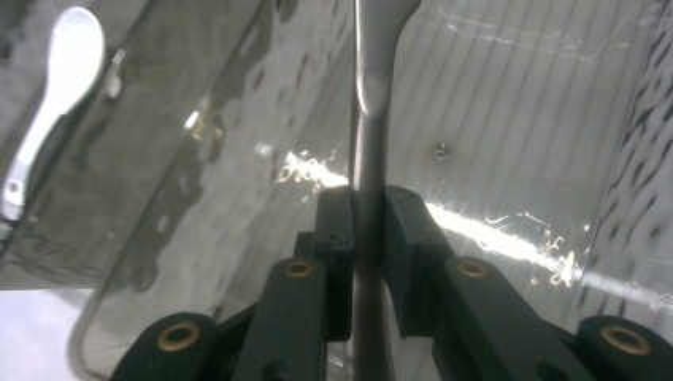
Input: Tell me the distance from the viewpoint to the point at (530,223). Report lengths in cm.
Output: 15.9 cm
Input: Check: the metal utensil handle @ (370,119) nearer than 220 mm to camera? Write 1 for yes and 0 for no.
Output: 1
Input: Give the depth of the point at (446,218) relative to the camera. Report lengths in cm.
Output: 16.5 cm
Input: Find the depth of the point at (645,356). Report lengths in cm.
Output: 5.0 cm
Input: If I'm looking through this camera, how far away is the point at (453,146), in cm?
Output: 17.4 cm
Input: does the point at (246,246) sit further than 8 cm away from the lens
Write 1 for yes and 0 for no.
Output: 1
